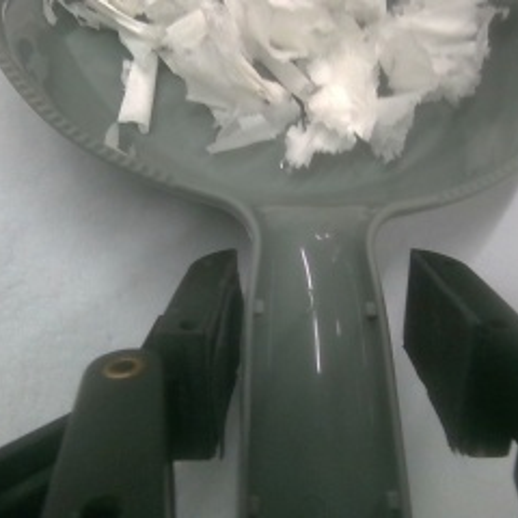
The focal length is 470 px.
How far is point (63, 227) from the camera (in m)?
0.13
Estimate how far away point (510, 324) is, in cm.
7.2
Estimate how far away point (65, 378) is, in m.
0.11
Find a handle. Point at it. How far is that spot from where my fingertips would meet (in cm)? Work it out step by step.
Where the fingertips would meet: pixel (318, 290), depth ~ 11.4 cm
Handle: pixel (324, 462), depth ~ 7.7 cm
Forward = object depth - fingertip depth = 7.7 - 11.4 = -3.7 cm
Right of the fingertips ~ -0.2 cm
Down from the fingertips ~ 2.6 cm
Distance = sqrt(forward**2 + right**2 + down**2) = sqrt((-3.7)**2 + (-0.2)**2 + 2.6**2) = 4.5 cm
